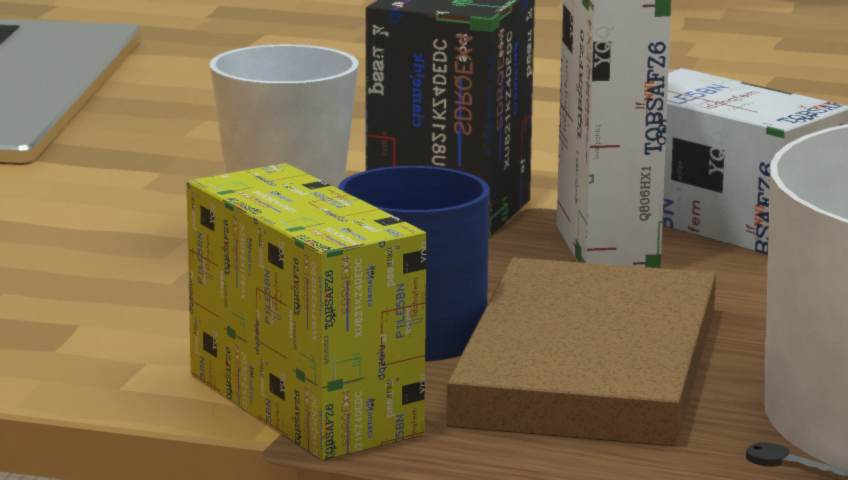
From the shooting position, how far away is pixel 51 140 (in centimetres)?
161.5

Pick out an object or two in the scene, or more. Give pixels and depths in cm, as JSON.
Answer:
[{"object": "box", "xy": [453, 92], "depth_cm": 142.9}]

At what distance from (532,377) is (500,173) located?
0.914 ft

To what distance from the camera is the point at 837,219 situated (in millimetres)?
1123

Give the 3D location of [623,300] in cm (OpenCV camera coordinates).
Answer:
(9.9, 3.0, 129.3)

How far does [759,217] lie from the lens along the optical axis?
1425mm

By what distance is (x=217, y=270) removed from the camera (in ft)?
3.976

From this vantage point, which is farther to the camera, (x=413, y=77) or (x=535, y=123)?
(x=535, y=123)

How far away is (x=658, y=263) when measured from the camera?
4.570 feet

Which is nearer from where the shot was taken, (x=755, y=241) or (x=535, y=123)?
(x=755, y=241)

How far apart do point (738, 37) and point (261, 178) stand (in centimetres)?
73.0

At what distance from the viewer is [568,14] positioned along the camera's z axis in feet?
4.634

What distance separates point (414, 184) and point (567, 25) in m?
0.155

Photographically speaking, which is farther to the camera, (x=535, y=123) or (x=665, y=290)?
(x=535, y=123)

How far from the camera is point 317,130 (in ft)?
4.524

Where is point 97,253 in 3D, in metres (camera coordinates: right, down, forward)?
(-0.178, 0.007, 1.422)

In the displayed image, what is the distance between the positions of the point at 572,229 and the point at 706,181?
0.083 metres

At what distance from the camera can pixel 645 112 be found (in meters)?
1.364
